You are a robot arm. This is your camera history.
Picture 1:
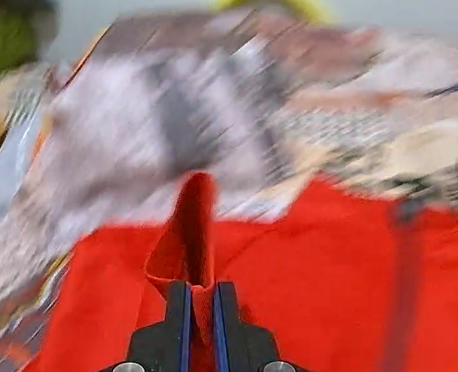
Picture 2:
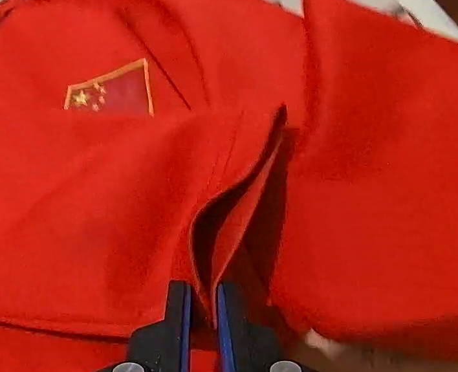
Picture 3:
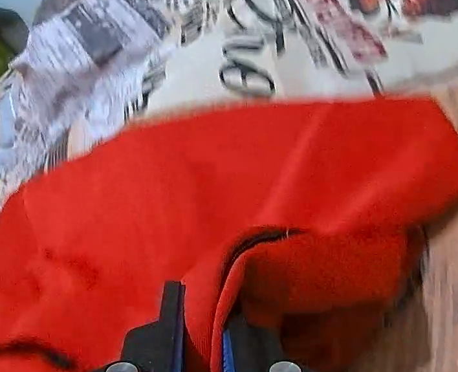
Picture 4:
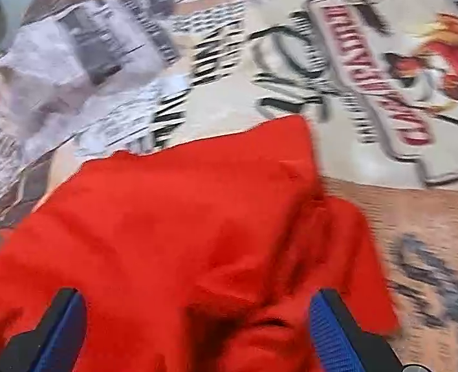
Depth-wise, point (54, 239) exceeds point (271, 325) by 0.04 m.
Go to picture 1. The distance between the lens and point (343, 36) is 0.59 m.
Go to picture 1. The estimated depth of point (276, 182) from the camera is 0.46 m.
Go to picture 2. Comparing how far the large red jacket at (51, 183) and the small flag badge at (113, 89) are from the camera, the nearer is the large red jacket.
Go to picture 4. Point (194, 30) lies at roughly 0.56 m from the camera.
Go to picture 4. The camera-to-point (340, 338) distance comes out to 0.09 m.
